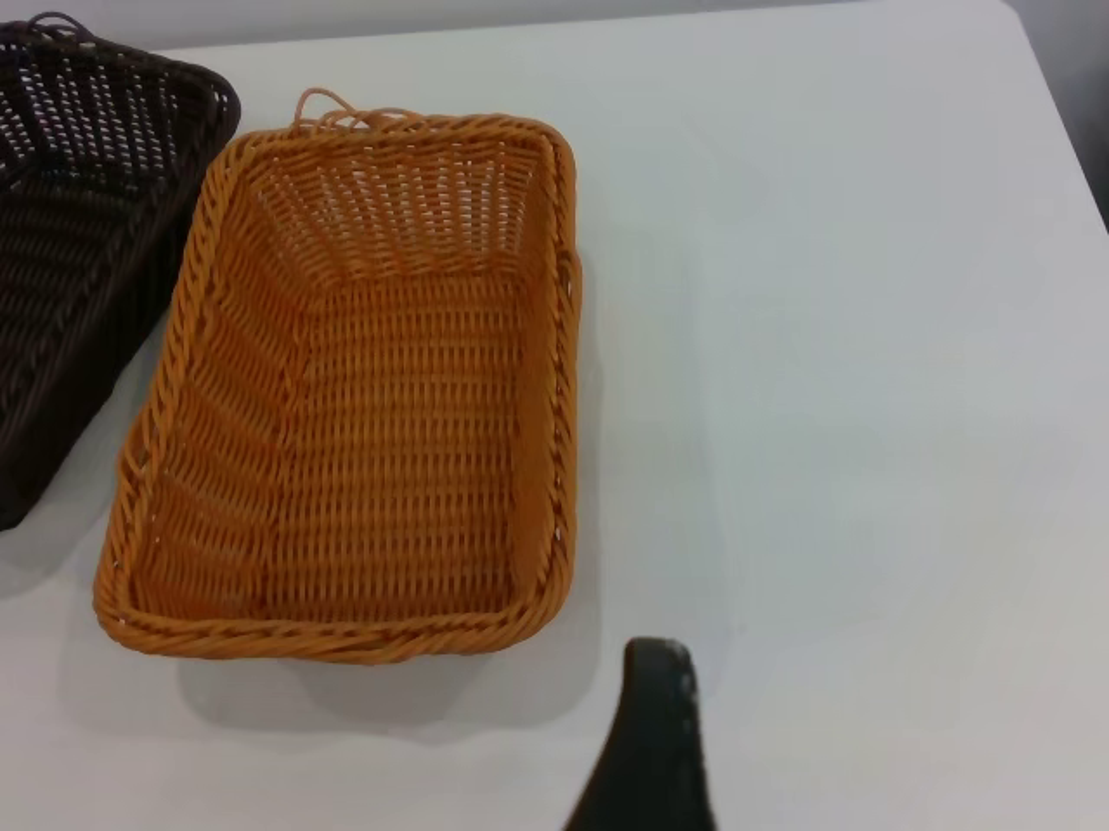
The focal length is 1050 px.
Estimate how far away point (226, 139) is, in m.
0.600
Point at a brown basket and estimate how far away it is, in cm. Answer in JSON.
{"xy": [349, 457], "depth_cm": 56.0}
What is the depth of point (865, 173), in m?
0.663
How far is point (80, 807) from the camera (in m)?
0.473
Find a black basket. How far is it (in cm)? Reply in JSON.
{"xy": [113, 128], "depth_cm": 68.0}
